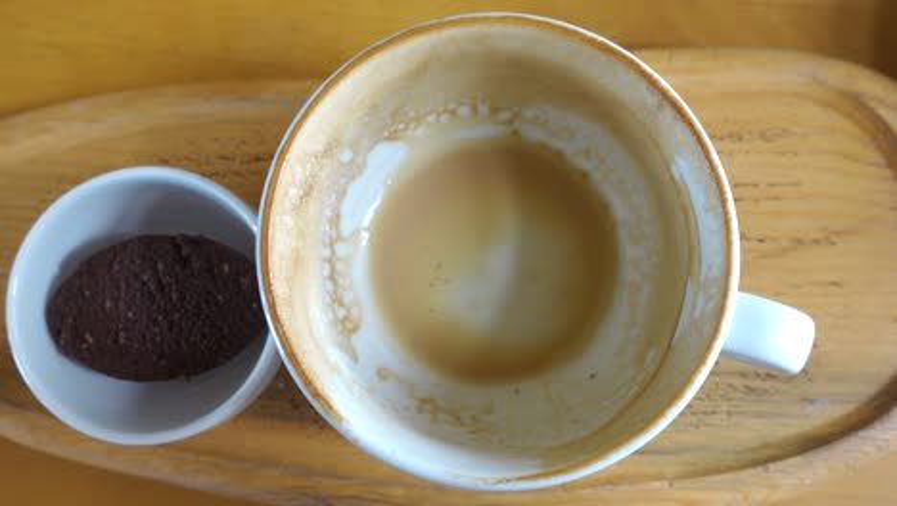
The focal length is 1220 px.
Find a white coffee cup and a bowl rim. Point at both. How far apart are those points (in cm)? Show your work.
White coffee cup: pixel (552, 397), depth ≈ 28.4 cm
Bowl rim: pixel (50, 395), depth ≈ 27.6 cm
Difference in the image plane ≈ 11.5 cm
Depth difference = 28.4 - 27.6 = 0.8 cm
Total distance = √(difference in the image plane² + depth difference²) = √(11.5² + 0.8²) = 11.5 cm
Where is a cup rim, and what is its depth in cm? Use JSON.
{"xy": [729, 253], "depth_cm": 24.4}
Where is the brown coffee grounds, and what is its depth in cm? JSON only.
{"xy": [158, 307], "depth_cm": 28.4}
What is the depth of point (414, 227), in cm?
30.5
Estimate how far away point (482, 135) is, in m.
0.304
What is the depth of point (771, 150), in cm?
29.3
